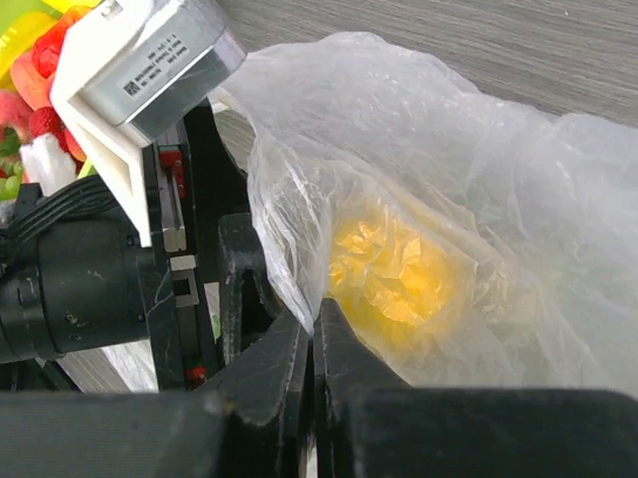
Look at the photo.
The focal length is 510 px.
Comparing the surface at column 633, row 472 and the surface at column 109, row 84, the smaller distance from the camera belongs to the surface at column 633, row 472.
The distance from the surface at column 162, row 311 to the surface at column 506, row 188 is 19 centimetres.
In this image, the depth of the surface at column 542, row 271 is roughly 26 centimetres.
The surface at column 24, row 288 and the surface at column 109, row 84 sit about 8 centimetres from each other.
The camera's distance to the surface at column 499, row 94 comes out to 34 centimetres.
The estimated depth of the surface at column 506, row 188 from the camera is 27 centimetres.
